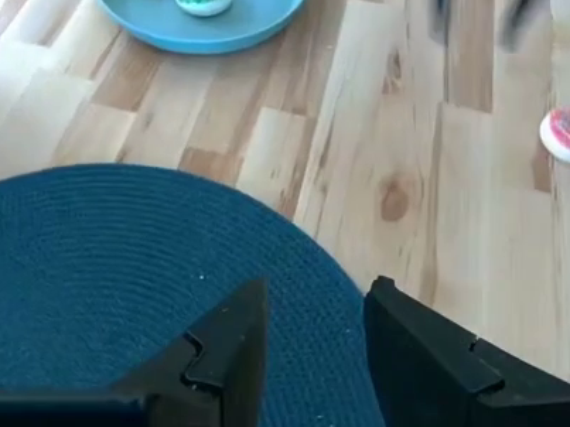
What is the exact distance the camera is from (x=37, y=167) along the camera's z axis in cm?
31.9

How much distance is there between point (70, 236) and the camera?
295 millimetres

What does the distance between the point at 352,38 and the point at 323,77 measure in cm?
5.4

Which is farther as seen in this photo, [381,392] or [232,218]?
[232,218]

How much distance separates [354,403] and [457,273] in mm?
110

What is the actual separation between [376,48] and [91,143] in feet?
0.810

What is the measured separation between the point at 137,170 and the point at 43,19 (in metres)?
0.182

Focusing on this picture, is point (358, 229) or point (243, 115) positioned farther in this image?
point (243, 115)

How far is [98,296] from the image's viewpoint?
0.910 ft

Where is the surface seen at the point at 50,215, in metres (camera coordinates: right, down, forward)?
(-0.155, 0.001, 0.301)

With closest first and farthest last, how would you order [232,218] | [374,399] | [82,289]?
1. [374,399]
2. [82,289]
3. [232,218]

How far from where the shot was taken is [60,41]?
0.377m

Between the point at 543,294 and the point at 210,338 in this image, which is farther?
the point at 543,294

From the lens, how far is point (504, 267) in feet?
1.004

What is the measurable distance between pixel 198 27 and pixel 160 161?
137 millimetres

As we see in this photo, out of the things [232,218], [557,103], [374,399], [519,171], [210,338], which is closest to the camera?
[210,338]

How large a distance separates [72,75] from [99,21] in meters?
0.063

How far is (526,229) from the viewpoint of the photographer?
0.321 meters

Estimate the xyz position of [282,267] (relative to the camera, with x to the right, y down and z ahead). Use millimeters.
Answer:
(-2, 35, 294)

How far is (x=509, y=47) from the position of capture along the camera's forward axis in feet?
1.345

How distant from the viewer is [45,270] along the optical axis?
283 millimetres

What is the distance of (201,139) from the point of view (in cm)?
34.0

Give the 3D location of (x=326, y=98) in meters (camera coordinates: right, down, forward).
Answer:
(0.032, -0.092, 0.367)
